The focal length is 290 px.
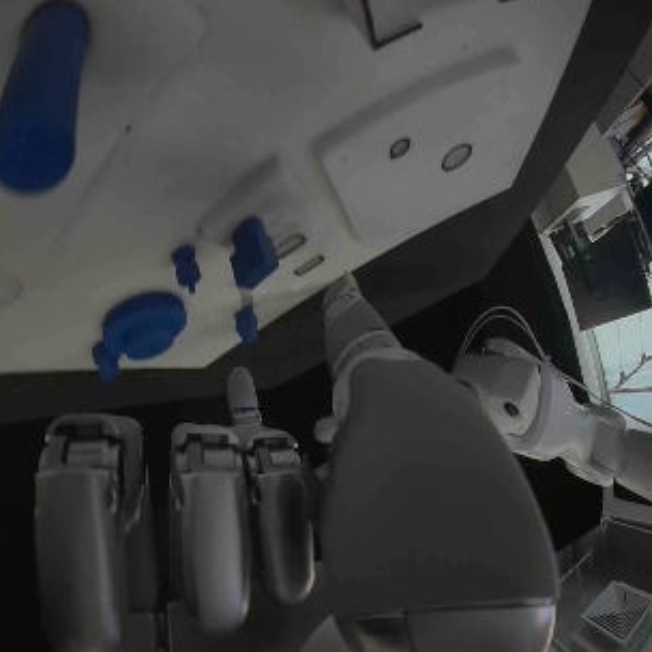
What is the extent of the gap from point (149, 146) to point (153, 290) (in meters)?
0.095

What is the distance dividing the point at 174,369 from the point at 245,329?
0.398ft

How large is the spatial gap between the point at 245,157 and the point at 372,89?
0.062 metres

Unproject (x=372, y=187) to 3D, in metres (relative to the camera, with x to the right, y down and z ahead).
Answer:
(0.029, -0.070, 0.176)

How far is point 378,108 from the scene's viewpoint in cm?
12.9

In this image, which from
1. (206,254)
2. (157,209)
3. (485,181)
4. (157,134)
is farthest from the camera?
(485,181)

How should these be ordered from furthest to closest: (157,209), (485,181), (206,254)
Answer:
1. (485,181)
2. (206,254)
3. (157,209)

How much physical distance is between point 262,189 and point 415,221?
15.5cm

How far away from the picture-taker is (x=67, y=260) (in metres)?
0.108

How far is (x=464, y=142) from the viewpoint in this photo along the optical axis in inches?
6.43

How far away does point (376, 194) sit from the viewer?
0.607 ft

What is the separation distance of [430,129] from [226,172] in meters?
0.108

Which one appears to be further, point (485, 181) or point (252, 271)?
point (485, 181)

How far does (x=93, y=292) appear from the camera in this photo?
13.7cm

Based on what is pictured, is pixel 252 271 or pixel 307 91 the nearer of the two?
pixel 307 91

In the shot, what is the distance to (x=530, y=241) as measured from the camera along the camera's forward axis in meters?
1.202

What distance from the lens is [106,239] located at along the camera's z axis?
0.115m

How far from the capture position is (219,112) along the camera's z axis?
99 mm

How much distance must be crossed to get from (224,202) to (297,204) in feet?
0.136

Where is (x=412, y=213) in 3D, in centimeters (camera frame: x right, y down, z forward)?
(7.1, -7.6, 23.1)

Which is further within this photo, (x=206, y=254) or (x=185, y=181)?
(x=206, y=254)

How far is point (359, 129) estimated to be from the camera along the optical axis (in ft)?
0.437

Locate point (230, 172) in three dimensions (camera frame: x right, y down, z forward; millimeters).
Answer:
(-44, -60, 128)
